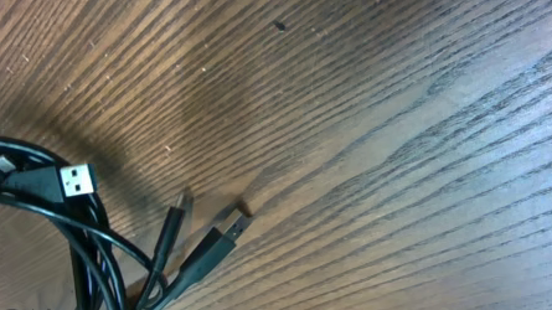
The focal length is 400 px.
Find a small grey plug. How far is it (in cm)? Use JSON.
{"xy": [76, 175], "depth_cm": 16.2}
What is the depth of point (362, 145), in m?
0.148
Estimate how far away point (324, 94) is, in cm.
14.0
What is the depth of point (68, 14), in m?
0.149
